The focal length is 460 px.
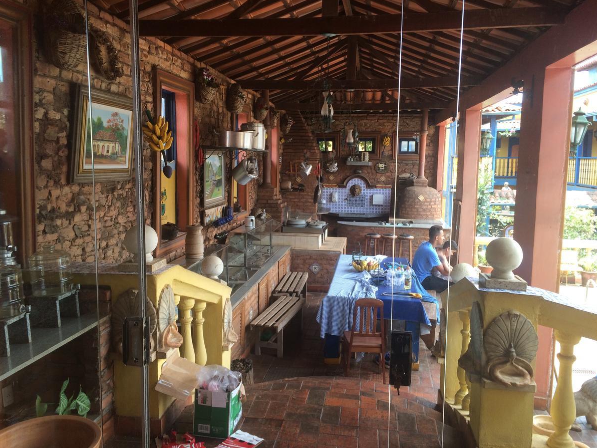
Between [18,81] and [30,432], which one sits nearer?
[30,432]

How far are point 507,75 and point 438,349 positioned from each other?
11.7ft

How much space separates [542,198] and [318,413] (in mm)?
2817

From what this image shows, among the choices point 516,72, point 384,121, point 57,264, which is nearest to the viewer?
point 57,264

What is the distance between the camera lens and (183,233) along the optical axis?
5190mm

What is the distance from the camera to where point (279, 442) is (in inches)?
96.2

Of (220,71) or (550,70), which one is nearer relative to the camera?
(550,70)

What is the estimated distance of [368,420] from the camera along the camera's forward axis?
2634 millimetres

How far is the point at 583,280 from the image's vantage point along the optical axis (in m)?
4.08

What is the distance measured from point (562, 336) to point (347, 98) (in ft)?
28.8

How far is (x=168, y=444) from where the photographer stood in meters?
2.38

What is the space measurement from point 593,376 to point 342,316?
254 cm

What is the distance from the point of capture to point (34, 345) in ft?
6.79

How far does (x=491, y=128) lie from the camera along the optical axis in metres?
6.92

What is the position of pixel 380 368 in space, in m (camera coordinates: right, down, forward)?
(0.90, 1.58, 4.99)

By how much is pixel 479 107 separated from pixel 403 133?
540 centimetres

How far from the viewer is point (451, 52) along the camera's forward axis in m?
5.87

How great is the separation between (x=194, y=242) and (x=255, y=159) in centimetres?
223

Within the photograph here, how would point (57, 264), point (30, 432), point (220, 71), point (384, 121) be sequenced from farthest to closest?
point (384, 121) → point (220, 71) → point (57, 264) → point (30, 432)

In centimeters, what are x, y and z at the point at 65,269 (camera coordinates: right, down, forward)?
(-124, 24, 244)

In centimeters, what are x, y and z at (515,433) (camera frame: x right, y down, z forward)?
(102, 99, 215)

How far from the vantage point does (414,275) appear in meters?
5.73

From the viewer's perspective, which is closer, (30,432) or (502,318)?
(30,432)
